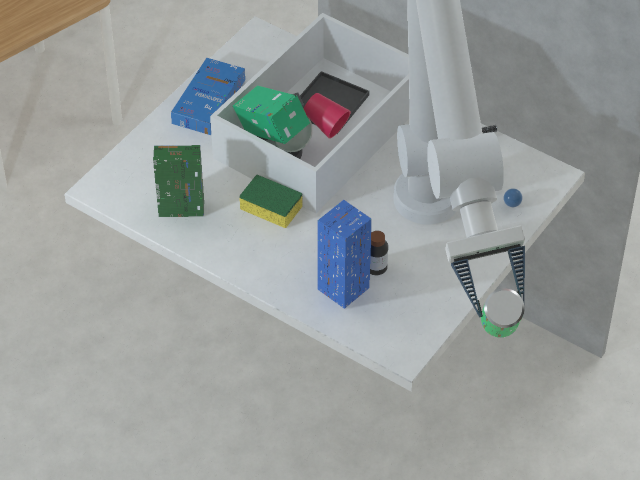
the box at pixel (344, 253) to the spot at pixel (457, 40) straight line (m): 0.5
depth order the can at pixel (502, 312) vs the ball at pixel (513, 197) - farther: ball
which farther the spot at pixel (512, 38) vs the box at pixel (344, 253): spot at pixel (512, 38)
